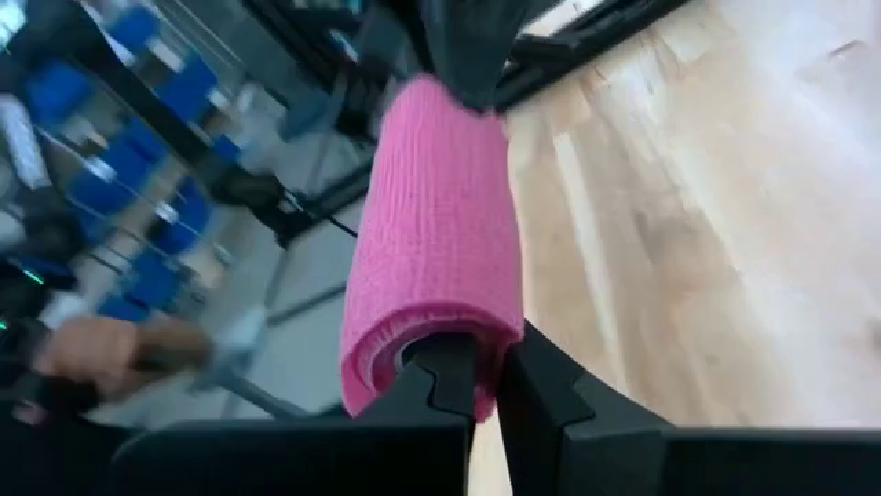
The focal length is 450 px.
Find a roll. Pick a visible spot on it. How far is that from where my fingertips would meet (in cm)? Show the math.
Where the fingertips would meet: at (486, 326), depth ≈ 10.9 cm
Roll: at (435, 280), depth ≈ 8.8 cm
Ahead = object depth - fingertip depth = 8.8 - 10.9 = -2.1 cm
Right of the fingertips ≈ -1.2 cm
Down from the fingertips ≈ -1.2 cm
Total distance = sqrt(ahead^2 + right^2 + down^2) = sqrt((-2.1)^2 + (-1.2)^2 + (-1.2)^2) = 2.7 cm
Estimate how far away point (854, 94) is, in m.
0.286
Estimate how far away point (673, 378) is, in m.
0.255
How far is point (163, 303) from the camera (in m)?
2.955
